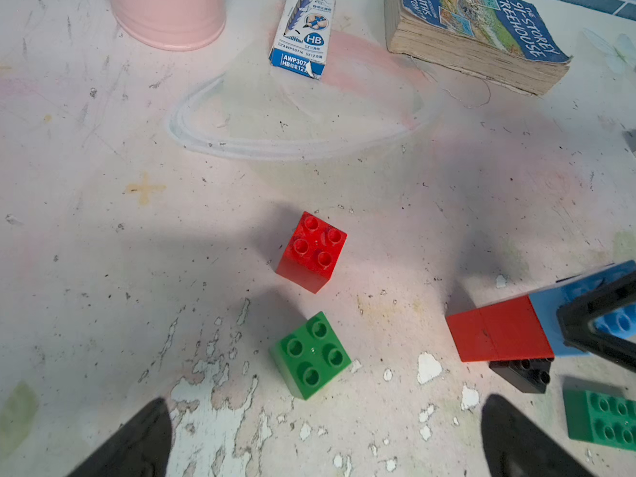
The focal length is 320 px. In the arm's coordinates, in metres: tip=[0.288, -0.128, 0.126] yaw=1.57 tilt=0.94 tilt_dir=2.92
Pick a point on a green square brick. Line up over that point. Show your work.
Green square brick: at (311, 354)
Where the gripper would land: (270, 389)
Offset right in the image ≈ 0.015 m
Offset up in the image ≈ 0.016 m
Image right, in the arm's axes = (cos(yaw), sin(yaw)) = (cos(1.57), sin(1.57)) = (0.001, 1.000)
Image up, in the arm's axes = (-sin(yaw), cos(yaw)) = (-1.000, 0.001)
Move = offset right · image right + offset up · image up = 0.015 · (0.001, 1.000) + 0.016 · (-1.000, 0.001) = (-0.016, 0.015) m
New position = tip + move = (0.288, -0.128) + (-0.016, 0.015) = (0.272, -0.113) m
Distance to move = √((-0.016)² + 0.015²) = 0.022 m
Lined up already (within 0.02 m)? 0.022 ≥ 0.02, so no
